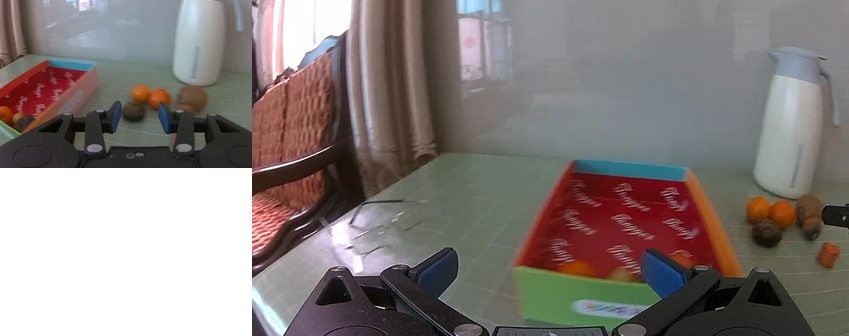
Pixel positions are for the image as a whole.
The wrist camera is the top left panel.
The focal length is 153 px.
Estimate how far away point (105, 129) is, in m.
0.090
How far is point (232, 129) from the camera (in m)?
0.069
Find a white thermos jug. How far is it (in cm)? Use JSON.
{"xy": [201, 32], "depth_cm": 31.3}
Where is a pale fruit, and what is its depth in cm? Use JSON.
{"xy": [17, 117], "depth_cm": 20.1}
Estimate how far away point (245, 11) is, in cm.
36.2
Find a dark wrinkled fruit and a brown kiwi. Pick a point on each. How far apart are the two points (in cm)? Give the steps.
Dark wrinkled fruit: at (134, 111), depth ≈ 25.3 cm
Brown kiwi: at (193, 95), depth ≈ 26.4 cm
Difference across the image ≈ 11.1 cm
Depth difference = 26.4 - 25.3 = 1.1 cm
Straight-line distance = sqrt(difference across the image^2 + depth difference^2) = sqrt(11.1^2 + 1.1^2) = 11.2 cm
